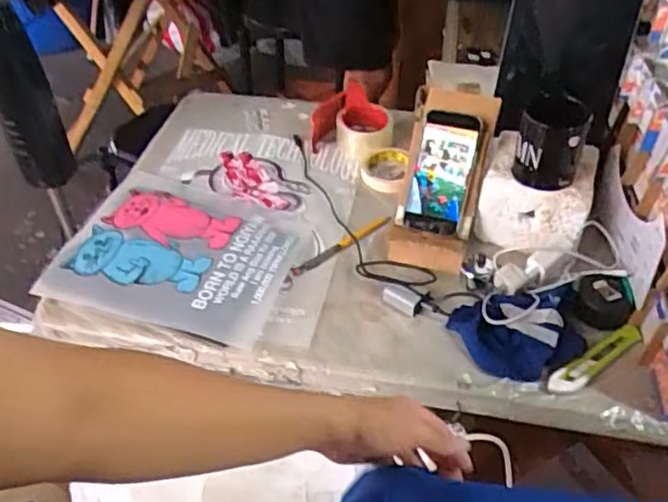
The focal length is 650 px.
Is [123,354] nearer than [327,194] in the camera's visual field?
Yes

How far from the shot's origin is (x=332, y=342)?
32.69 inches

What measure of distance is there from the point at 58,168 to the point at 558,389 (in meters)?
0.845

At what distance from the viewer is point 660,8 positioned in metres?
0.869

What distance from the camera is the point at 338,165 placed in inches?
43.46

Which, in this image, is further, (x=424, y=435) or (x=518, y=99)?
(x=518, y=99)

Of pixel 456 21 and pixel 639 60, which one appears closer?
pixel 639 60

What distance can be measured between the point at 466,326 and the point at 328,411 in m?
0.320

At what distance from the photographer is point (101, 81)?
2.261 metres

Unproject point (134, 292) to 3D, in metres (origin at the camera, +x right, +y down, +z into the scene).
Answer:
(-0.262, 0.054, 0.853)

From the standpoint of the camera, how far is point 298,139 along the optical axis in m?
1.173

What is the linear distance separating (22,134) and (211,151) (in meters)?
0.299

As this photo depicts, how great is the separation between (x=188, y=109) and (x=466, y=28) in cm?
67.2

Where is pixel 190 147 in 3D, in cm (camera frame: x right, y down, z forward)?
(-25.7, -18.5, 115.8)

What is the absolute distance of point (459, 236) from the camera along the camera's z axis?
932 millimetres

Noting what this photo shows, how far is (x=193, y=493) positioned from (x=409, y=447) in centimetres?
38.8

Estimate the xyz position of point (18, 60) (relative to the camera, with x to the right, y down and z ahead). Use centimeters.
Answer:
(-46.7, -28.2, 96.0)

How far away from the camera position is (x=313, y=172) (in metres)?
1.108

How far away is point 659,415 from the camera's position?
73.9 cm

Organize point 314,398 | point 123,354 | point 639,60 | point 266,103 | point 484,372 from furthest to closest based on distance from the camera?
point 266,103
point 639,60
point 484,372
point 314,398
point 123,354

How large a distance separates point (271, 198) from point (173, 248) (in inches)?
7.91

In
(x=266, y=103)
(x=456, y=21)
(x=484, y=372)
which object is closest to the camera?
(x=484, y=372)

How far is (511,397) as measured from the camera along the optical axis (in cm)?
75.9
